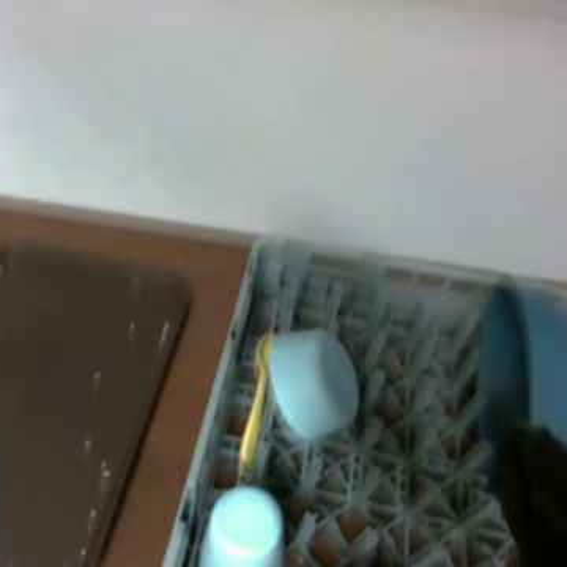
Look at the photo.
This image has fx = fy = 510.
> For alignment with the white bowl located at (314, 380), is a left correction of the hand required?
no
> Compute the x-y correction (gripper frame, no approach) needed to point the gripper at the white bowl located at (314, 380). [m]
right by 0.074 m, down by 0.221 m
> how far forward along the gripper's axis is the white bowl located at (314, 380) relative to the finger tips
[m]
around 0.338 m
